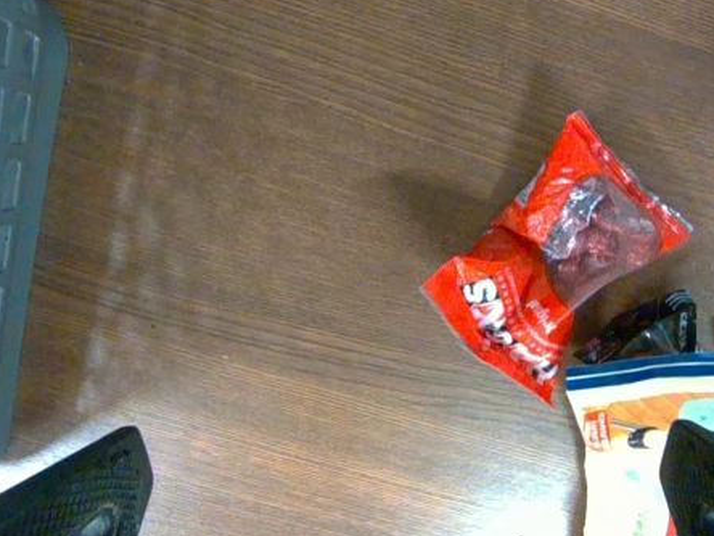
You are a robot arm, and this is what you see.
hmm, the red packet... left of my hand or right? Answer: I'm going with right.
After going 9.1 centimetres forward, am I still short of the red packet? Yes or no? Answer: Yes.
